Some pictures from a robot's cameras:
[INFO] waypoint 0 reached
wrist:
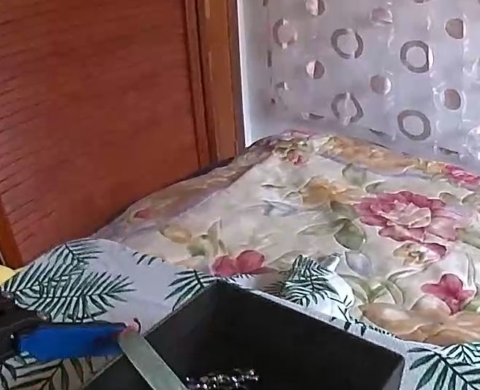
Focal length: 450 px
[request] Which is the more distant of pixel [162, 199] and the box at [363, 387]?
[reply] pixel [162, 199]
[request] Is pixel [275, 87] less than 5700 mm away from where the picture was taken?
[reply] yes
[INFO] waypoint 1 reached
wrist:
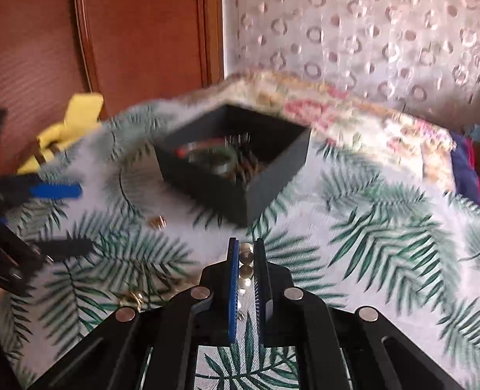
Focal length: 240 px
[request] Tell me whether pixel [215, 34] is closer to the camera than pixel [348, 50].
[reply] no
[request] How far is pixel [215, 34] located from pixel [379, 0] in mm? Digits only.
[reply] 1455
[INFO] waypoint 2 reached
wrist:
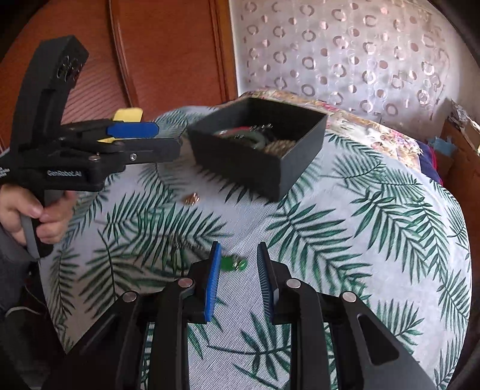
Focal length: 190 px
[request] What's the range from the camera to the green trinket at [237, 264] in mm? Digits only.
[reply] 138
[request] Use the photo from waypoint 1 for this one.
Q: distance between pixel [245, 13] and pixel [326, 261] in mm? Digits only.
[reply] 2295
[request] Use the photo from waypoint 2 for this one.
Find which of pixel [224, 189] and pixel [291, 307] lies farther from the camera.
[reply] pixel [224, 189]
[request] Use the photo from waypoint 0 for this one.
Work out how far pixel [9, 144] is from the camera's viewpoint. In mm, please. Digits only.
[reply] 884
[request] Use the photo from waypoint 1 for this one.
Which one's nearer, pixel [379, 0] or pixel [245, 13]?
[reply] pixel [379, 0]
